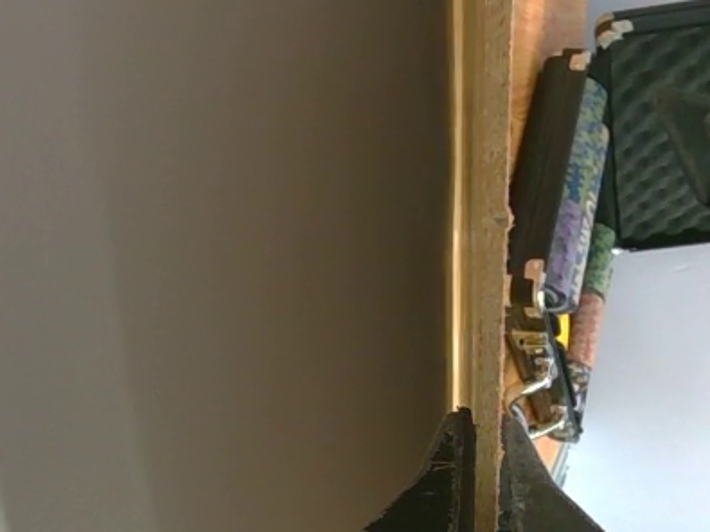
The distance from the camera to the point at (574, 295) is 20.5 inches.
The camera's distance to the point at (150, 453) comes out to 7.9 inches.
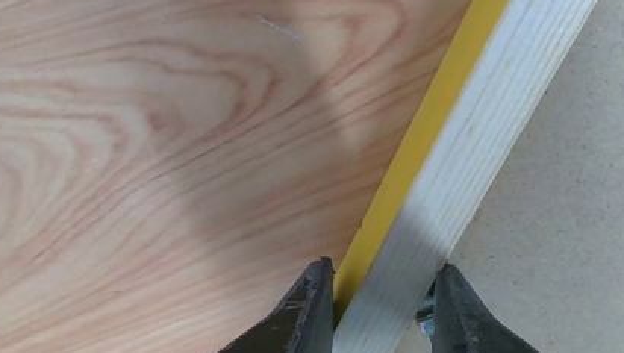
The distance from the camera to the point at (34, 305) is 6.6 inches.
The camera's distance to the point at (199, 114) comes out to 5.6 inches.
